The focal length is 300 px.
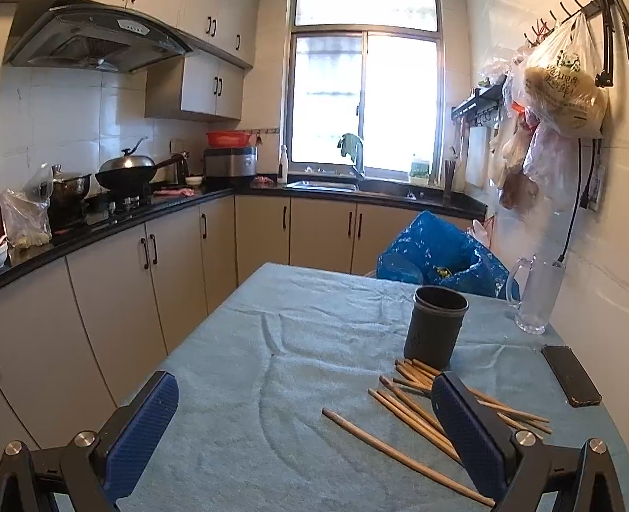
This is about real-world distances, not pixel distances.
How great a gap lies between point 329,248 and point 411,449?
1.461m

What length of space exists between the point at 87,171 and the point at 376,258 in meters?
1.637

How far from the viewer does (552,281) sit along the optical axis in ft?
1.492

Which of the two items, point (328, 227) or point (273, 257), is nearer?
point (328, 227)

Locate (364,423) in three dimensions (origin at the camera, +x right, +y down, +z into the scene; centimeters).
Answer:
(5.8, 18.7, 29.6)

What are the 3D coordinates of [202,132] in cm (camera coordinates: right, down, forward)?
(-85.4, -97.7, 208.6)

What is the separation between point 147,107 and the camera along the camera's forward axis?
146.2 centimetres

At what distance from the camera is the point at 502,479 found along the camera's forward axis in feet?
0.163

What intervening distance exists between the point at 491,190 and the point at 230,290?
1643mm

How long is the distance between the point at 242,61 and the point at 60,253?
5.986 feet

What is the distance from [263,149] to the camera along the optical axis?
7.060ft

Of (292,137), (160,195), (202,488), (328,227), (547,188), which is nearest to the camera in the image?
(202,488)

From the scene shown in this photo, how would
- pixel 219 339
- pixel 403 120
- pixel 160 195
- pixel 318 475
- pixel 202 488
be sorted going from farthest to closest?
1. pixel 403 120
2. pixel 160 195
3. pixel 219 339
4. pixel 318 475
5. pixel 202 488

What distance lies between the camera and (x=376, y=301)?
0.586m

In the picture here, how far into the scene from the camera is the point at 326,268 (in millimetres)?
1740

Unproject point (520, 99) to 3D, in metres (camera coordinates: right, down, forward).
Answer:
(0.547, -0.435, 0.578)

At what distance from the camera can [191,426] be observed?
26.8 cm

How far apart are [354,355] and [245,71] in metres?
2.310

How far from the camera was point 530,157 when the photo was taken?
651 millimetres

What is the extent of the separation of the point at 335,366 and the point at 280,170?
67.77 inches

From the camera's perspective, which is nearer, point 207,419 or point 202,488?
point 202,488

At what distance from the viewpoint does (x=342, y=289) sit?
0.624 meters
